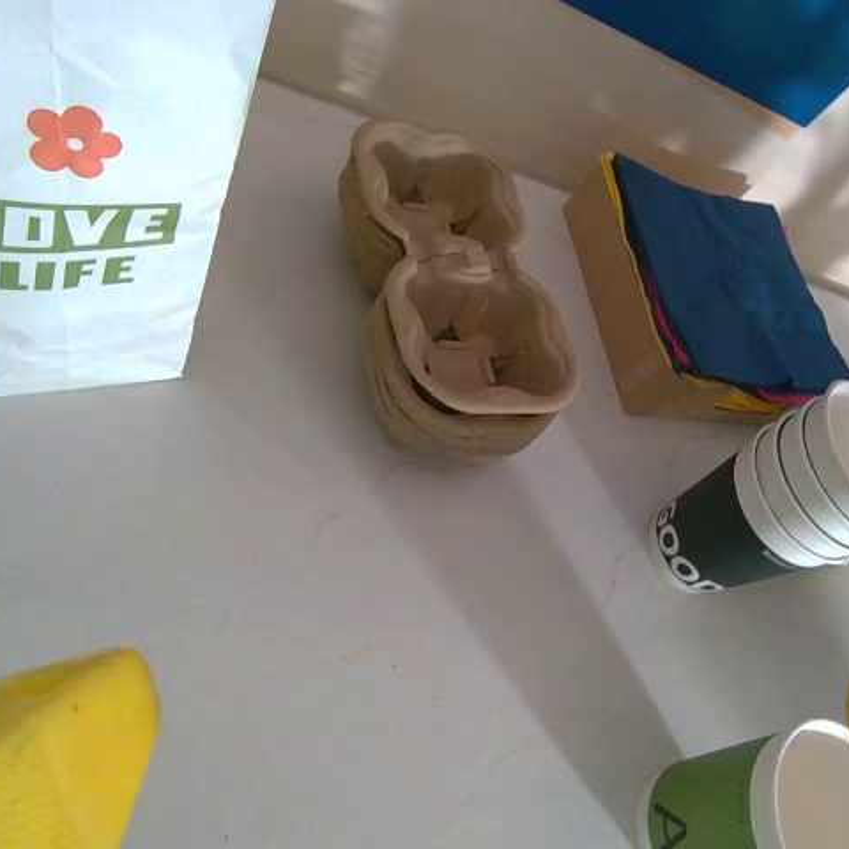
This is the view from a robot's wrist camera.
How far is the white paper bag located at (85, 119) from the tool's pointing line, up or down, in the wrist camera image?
Up by 65mm.
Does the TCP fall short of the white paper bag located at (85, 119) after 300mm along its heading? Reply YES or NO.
NO.
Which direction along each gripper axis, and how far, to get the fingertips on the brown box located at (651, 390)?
Right by 111mm, down by 121mm, forward by 389mm.
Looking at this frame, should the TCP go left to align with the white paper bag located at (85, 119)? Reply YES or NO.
YES.
